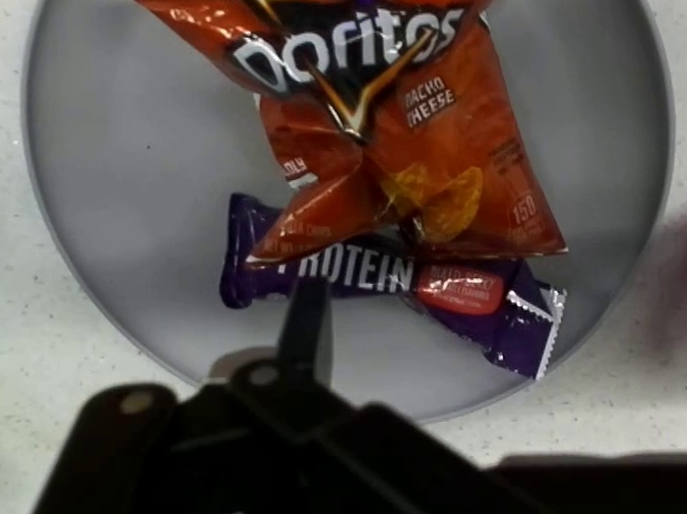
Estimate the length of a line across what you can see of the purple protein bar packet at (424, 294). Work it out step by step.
True size ~ 14.4 cm
Edges: (227, 248), (559, 326)
Size in pixels = sqrt((559 - 227)**2 + (326 - 248)**2) = 341 px
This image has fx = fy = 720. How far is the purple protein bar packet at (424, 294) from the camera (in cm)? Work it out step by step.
Depth = focal length * true size / size in pixels = 720 * 14.4 / 341 = 30.4 cm
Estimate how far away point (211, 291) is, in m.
0.336
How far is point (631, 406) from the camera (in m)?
0.354
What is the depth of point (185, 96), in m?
0.301
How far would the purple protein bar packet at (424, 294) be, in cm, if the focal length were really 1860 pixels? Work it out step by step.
Depth = focal length * true size / size in pixels = 1860 * 14.4 / 341 = 78.5 cm
